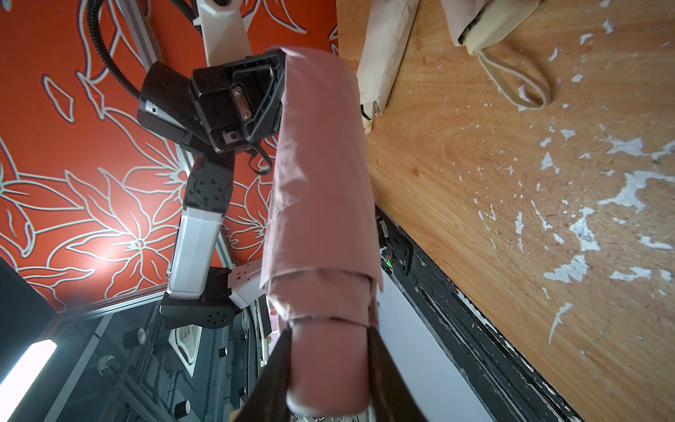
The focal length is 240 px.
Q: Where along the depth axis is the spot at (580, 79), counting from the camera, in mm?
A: ~164 mm
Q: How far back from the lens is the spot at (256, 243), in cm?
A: ~81.7 cm
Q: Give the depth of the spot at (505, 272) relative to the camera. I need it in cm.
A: ~25.2 cm
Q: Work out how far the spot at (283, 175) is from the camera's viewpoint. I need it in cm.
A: ~11.0 cm
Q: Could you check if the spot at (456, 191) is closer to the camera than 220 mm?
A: No
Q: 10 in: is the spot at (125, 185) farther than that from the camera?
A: Yes
